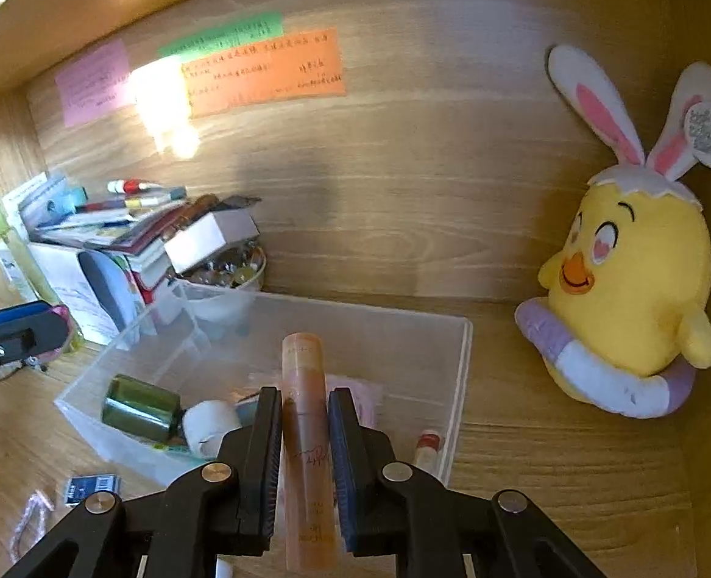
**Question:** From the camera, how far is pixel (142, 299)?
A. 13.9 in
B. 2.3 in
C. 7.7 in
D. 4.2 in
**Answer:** A

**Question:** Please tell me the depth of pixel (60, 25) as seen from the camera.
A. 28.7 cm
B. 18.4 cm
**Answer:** B

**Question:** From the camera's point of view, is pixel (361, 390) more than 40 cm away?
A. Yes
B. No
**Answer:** B

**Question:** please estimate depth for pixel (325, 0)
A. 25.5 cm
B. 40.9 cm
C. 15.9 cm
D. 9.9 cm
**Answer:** A

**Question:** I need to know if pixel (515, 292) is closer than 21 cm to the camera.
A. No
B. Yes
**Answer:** A

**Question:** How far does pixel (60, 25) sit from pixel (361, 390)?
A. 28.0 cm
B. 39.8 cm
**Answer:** B

